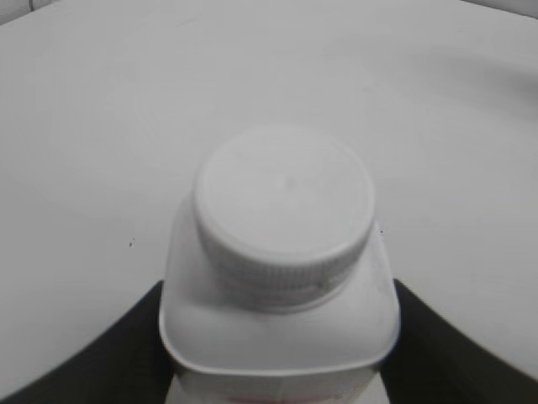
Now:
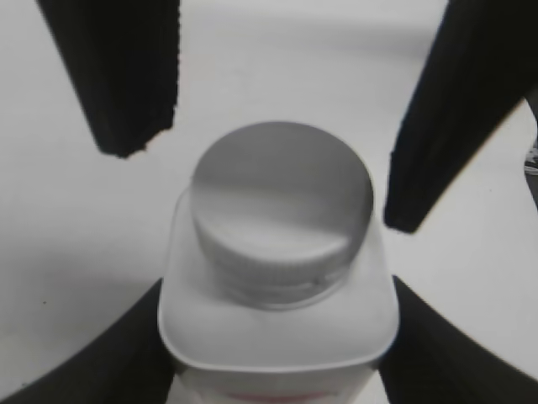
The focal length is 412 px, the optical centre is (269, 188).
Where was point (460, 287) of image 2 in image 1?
[509, 247]
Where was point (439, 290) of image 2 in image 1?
[493, 245]
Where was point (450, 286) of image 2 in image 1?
[501, 244]
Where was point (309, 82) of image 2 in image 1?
[412, 100]
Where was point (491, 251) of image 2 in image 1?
[537, 231]
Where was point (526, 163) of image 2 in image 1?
out of view
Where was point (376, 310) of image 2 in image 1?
moved
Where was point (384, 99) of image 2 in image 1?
[469, 122]
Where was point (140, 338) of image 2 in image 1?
on the gripper
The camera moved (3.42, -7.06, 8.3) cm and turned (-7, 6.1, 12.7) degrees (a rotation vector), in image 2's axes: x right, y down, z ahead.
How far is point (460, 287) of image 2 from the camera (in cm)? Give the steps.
Same point in image 1: (509, 247)
Lens distortion: small
Without the rotation = (509, 247) rotated by (7, -6.1, -12.7) degrees = (454, 149)
Shift in y = 149 - 287 = -138 px
Pixels from centre = 149 - 188 = -39 px
Depth = (focal length * move down - pixels from centre * move ahead) / shift = (412 * (-7.06) - (-39) * 8.3) / (-138) = (-2908.72 - (-323.7)) / (-138) = -2585.02 / (-138) = 18.7 cm
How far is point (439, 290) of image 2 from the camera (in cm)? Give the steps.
Same point in image 1: (493, 245)
Lens distortion: small
Without the rotation = (493, 245) rotated by (7, -6.1, -12.7) degrees = (440, 150)
Shift in y = 150 - 290 = -140 px
Pixels from centre = 150 - 188 = -38 px
Depth = (focal length * move down - pixels from centre * move ahead) / shift = (412 * (-7.06) - (-38) * 8.3) / (-140) = (-2908.72 - (-315.4)) / (-140) = -2593.32 / (-140) = 18.5 cm
